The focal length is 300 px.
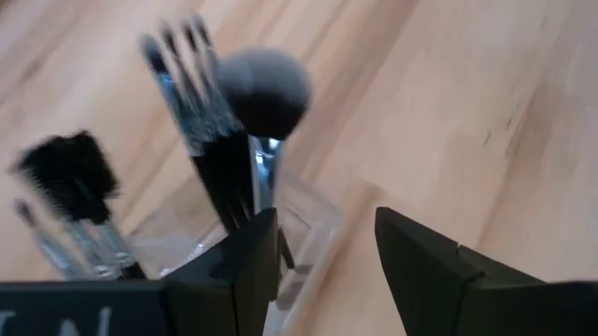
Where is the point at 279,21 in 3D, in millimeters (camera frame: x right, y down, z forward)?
(-16, -108, 217)

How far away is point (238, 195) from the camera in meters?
0.148

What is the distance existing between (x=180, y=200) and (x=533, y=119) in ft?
0.817

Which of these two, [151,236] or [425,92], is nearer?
[151,236]

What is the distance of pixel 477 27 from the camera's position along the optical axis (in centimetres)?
22.8

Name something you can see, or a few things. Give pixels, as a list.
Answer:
- clear plastic brush holder (313, 229)

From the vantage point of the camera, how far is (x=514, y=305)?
47mm

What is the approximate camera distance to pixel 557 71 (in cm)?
22.5

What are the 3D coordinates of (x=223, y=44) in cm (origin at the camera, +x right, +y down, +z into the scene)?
(-5.4, -8.8, 21.0)

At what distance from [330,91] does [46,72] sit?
188 mm

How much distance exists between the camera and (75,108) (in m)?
0.193

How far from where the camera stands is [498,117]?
0.700ft

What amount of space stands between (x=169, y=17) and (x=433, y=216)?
0.225m

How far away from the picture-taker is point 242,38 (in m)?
0.212

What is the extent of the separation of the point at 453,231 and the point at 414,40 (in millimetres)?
138

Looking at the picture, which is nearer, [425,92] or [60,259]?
[60,259]

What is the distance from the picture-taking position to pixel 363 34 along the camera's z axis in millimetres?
219

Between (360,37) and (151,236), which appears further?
(360,37)
